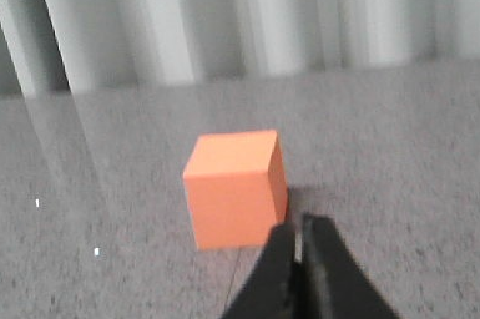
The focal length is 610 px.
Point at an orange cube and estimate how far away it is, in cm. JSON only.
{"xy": [235, 190], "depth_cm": 41.9}
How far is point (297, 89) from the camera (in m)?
0.700
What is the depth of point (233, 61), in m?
0.788
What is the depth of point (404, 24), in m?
0.718
